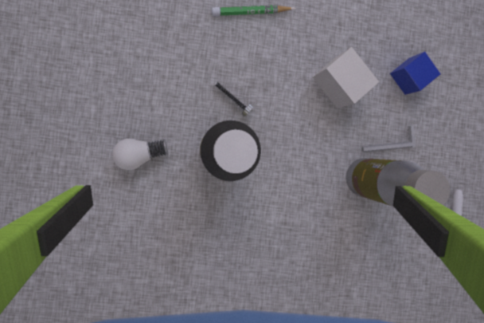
(1) Is the block seen at column 415, row 73 within a radius of 0.6 m around the gripper fingertips?
Options: No | Yes
Solution: Yes
(2) How far away from the fingertips is the plug?
Options: 0.102 m | 0.362 m | 0.192 m | 0.054 m
Solution: 0.362 m
(3) Give the along-axis distance from the fingertip plane to the bolt.
Options: 0.242 m | 0.156 m
Solution: 0.242 m
(4) alignment move for the spot at column 73, row 321?
Options: 0.168 m right, 0.213 m up | 0.168 m right, 0.213 m down | 0.168 m left, 0.213 m up | 0.168 m left, 0.213 m down
Solution: 0.168 m left, 0.213 m down
(5) How far must I push the gripper forward so the fingertips line up with the block seen at column 345, row 79?
Options: 0.152 m | 0.229 m | 0.344 m | 0.516 m
Solution: 0.229 m
